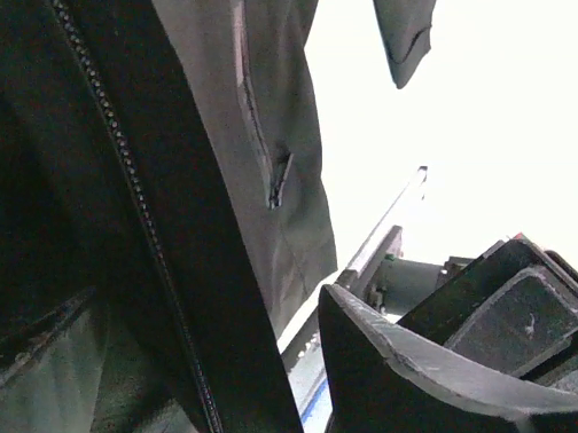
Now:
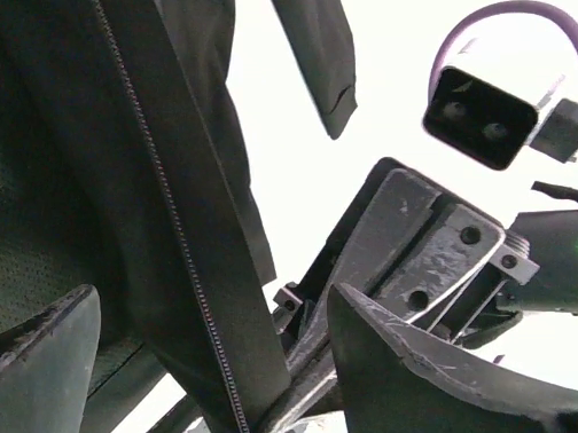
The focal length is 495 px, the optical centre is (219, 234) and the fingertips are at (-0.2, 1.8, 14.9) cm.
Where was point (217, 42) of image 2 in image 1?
[301, 5]
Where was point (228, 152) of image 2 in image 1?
[301, 141]
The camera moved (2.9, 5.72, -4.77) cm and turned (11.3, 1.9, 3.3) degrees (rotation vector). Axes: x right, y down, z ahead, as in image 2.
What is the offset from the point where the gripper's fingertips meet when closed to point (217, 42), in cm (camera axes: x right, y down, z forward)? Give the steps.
Match in image 1: (301, 5)
Lens distortion: small
With the camera's turn undone = (301, 5) rotated by (-11.3, -1.9, -3.3) degrees = (270, 112)
Disparity in y = 112 − 42 = 70 px
Pixels from centre = 112 − 234 = -122 px
Depth = (focal length × move down − pixels from centre × move ahead) ÷ disparity = (495 × 5.72 − (-122) × (-4.77)) ÷ 70 = (2831.4 − 581.94) ÷ 70 = 2249.46 ÷ 70 = 32.1 cm
Right of the camera = (x − centre x) × depth ÷ focal length = (217 − 219) × 32.1 ÷ 495 = -0.1 cm
Down from the camera = (y − centre y) × depth ÷ focal length = (42 − 234) × 32.1 ÷ 495 = -12.5 cm
Offset = (right, down, depth) − fingertips = (-0.1, -12.5, 32.1) − (-0.2, 1.8, 14.9) = (0.1, -14.3, 17.2) cm
Is that point where the fingertips would close? no
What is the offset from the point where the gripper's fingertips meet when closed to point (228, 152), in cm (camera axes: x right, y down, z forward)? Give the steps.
Match in image 1: (301, 141)
Lens distortion: small
With the camera's turn undone = (301, 141) rotated by (-11.3, -1.9, -3.3) degrees = (280, 236)
Disparity in y = 236 − 152 = 84 px
Pixels from centre = 236 − 234 = 2 px
Depth = (focal length × move down − pixels from centre × move ahead) ÷ disparity = (495 × 5.72 − 2 × (-4.77)) ÷ 84 = (2831.4 − (-9.54)) ÷ 84 = 2840.94 ÷ 84 = 33.8 cm
Right of the camera = (x − centre x) × depth ÷ focal length = (228 − 219) × 33.8 ÷ 495 = 0.6 cm
Down from the camera = (y − centre y) × depth ÷ focal length = (152 − 234) × 33.8 ÷ 495 = -5.6 cm
Offset = (right, down, depth) − fingertips = (0.6, -5.6, 33.8) − (-0.2, 1.8, 14.9) = (0.8, -7.4, 18.9) cm
Is that point where the fingertips would close? no
